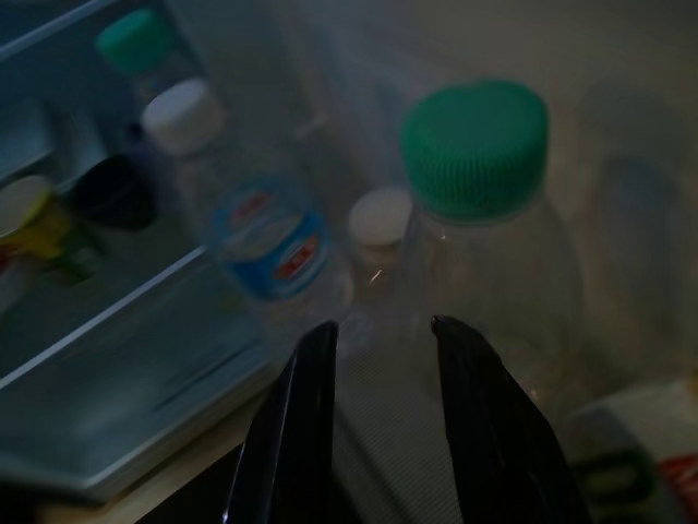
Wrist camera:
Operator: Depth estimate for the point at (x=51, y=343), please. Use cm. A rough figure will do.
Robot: The camera is 48 centimeters from the point at (x=51, y=343).
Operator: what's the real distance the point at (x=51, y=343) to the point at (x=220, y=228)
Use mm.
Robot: roughly 400 millimeters
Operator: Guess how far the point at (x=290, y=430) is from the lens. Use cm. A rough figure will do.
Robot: It's about 7 centimeters away.
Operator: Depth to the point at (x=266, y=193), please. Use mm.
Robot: 202 millimeters.
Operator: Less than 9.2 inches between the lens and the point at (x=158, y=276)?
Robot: No.
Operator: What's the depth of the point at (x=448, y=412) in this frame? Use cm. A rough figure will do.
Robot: Looks like 9 centimeters.
